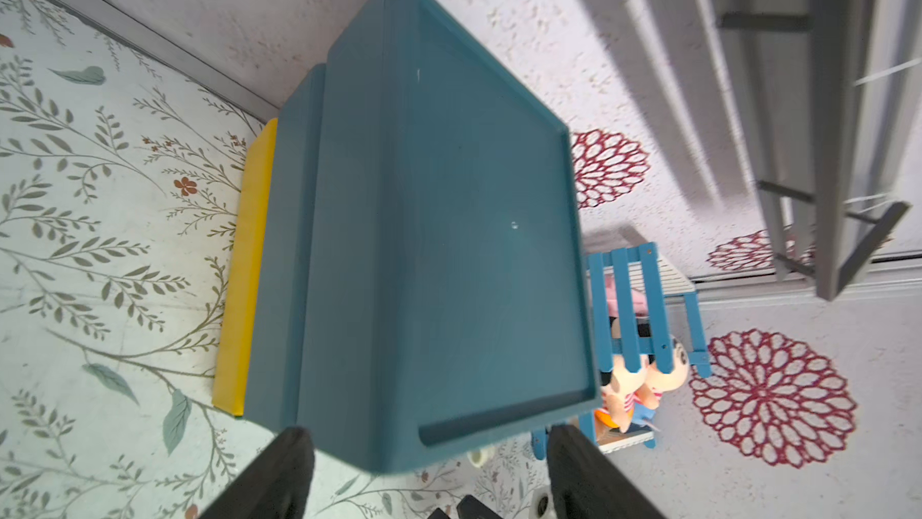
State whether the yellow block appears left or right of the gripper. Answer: left
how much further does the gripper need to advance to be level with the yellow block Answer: ~7.0 in
